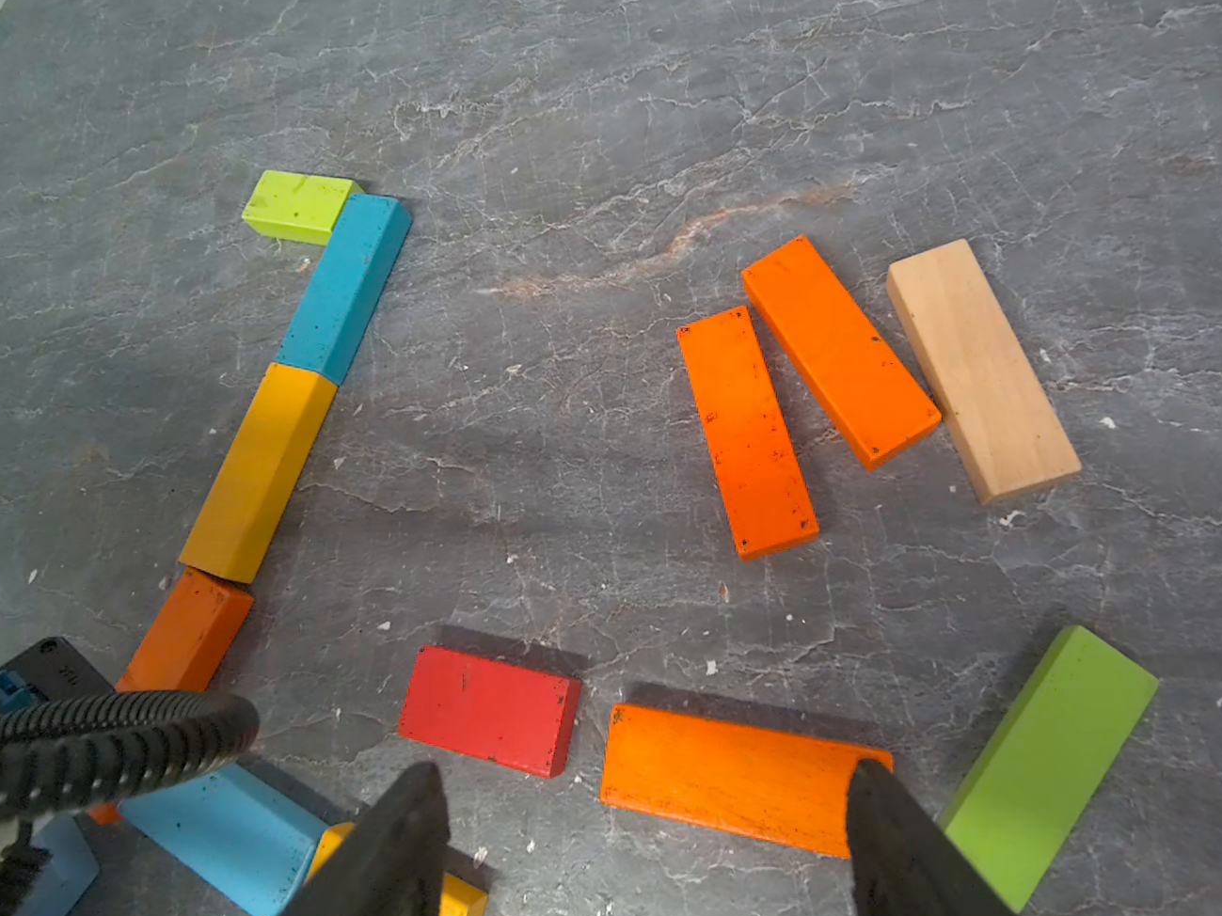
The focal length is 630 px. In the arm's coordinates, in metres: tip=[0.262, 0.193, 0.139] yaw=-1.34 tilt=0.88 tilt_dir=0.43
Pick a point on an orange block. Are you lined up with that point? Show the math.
Orange block: pixel (872, 397)
Where the gripper would land if lowered straight down: (732, 772)
Error right in the image ≈ 0.055 m
Error up in the image ≈ 0.116 m
Image right, in the arm's axes = (cos(yaw), sin(yaw)) = (cos(-1.34), sin(-1.34)) = (0.229, -0.973)
Image up, in the arm's axes = (-sin(yaw), cos(yaw)) = (0.973, 0.229)
Move = error right × image right + error up × image up = 0.055 × (0.229, -0.973) + 0.116 × (0.973, 0.229) = (0.125, -0.027) m
New position = tip + move = (0.262, 0.193) + (0.125, -0.027) = (0.387, 0.166) m
Distance to move = √(0.125² + (-0.027)²) = 0.128 m
Lined up (within 0.02 m)? 0.128 ≥ 0.02, so no
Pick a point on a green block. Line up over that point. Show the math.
Green block: pixel (1010, 816)
Where the gripper would land if lowered straight down: (732, 772)
Error right in the image ≈ 0.079 m
Error up in the image ≈ -0.009 m
Image right, in the arm's axes = (cos(yaw), sin(yaw)) = (cos(-1.34), sin(-1.34)) = (0.229, -0.973)
Image up, in the arm's axes = (-sin(yaw), cos(yaw)) = (0.973, 0.229)
Move = error right × image right + error up × image up = 0.079 × (0.229, -0.973) + (-0.009) × (0.973, 0.229) = (0.009, -0.079) m
New position = tip + move = (0.262, 0.193) + (0.009, -0.079) = (0.271, 0.114) m
Distance to move = √(0.009² + (-0.079)²) = 0.080 m
Lined up before the move (within 0.02 m)? 0.080 ≥ 0.02, so no
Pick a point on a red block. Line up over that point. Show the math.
Red block: pixel (496, 711)
Where the gripper would land if lowered straight down: (732, 772)
Error right in the image ≈ -0.082 m
Error up in the image ≈ 0.016 m
Image right, in the arm's axes = (cos(yaw), sin(yaw)) = (cos(-1.34), sin(-1.34)) = (0.229, -0.973)
Image up, in the arm's axes = (-sin(yaw), cos(yaw)) = (0.973, 0.229)
Move = error right × image right + error up × image up = -0.082 × (0.229, -0.973) + 0.016 × (0.973, 0.229) = (-0.003, 0.083) m
New position = tip + move = (0.262, 0.193) + (-0.003, 0.083) = (0.259, 0.276) m
Distance to move = √((-0.003)² + 0.083²) = 0.083 m
Lined up before the move (within 0.02 m)? 0.083 ≥ 0.02, so no
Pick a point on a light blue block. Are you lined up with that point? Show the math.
Light blue block: pixel (357, 260)
Where the gripper would land if lowered straight down: (732, 772)
Error right in the image ≈ -0.172 m
Error up in the image ≈ 0.206 m
Image right, in the arm's axes = (cos(yaw), sin(yaw)) = (cos(-1.34), sin(-1.34)) = (0.229, -0.973)
Image up, in the arm's axes = (-sin(yaw), cos(yaw)) = (0.973, 0.229)
Move = error right × image right + error up × image up = -0.172 × (0.229, -0.973) + 0.206 × (0.973, 0.229) = (0.161, 0.215) m
New position = tip + move = (0.262, 0.193) + (0.161, 0.215) = (0.423, 0.408) m
Distance to move = √(0.161² + 0.215²) = 0.269 m
Lined up (within 0.02 m)? 0.269 ≥ 0.02, so no
